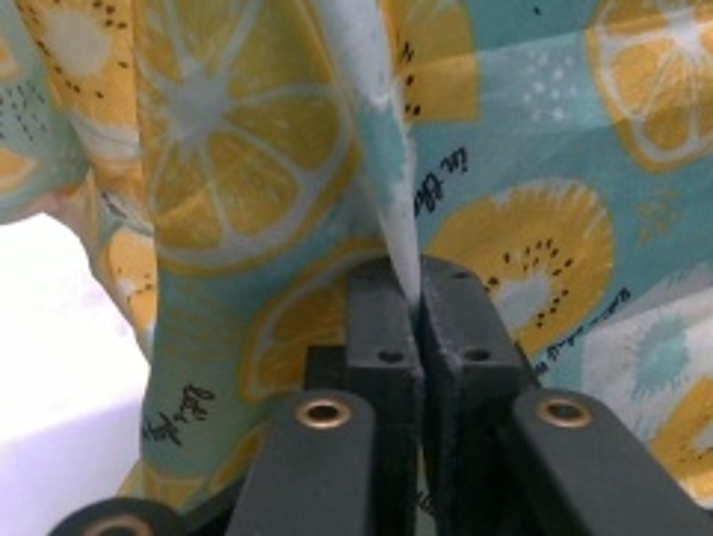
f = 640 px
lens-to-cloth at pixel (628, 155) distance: 5.4 in
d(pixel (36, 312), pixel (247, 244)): 10.9 in
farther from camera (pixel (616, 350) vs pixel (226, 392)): pixel (616, 350)
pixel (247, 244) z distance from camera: 4.0 in
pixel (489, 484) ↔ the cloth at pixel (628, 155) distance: 3.5 in
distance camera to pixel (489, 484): 3.1 in
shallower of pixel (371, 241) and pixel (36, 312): pixel (371, 241)
